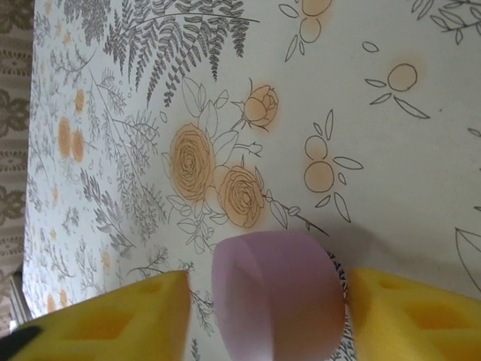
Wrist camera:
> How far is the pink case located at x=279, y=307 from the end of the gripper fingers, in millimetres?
About 8 millimetres straight-line.
